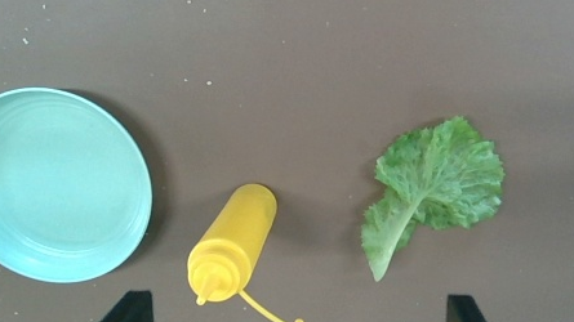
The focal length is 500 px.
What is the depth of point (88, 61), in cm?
47.5
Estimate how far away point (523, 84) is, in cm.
47.1
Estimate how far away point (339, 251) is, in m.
0.51
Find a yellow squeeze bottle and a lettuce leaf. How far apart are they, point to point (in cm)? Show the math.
Yellow squeeze bottle: at (223, 258), depth ≈ 35.2 cm
Lettuce leaf: at (441, 173), depth ≈ 47.3 cm
Offset in the image plane ≈ 18.5 cm
Depth offset = 47.3 − 35.2 = 12.1 cm
Distance = √(offset in the image plane² + depth offset²) = √(18.5² + 12.1²) = 22.1 cm
